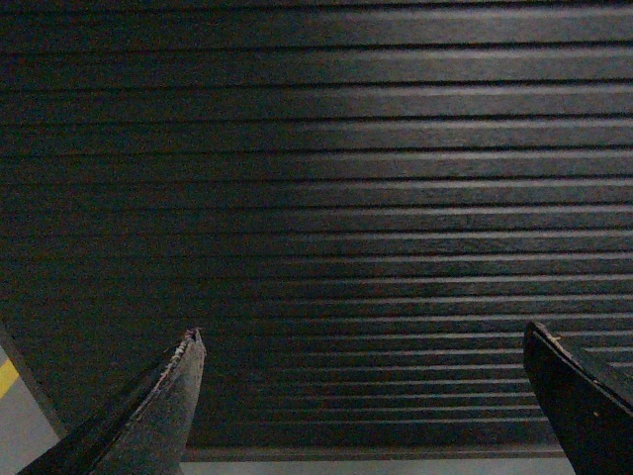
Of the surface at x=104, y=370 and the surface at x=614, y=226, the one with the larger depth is the surface at x=104, y=370.
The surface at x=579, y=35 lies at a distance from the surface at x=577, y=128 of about 6.1 cm.
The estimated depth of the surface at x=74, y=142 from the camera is 28.6 cm.
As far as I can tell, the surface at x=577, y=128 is 28.1 cm from the camera.
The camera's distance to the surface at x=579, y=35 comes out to 25.3 cm.
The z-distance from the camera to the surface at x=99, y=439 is 6.7 cm.
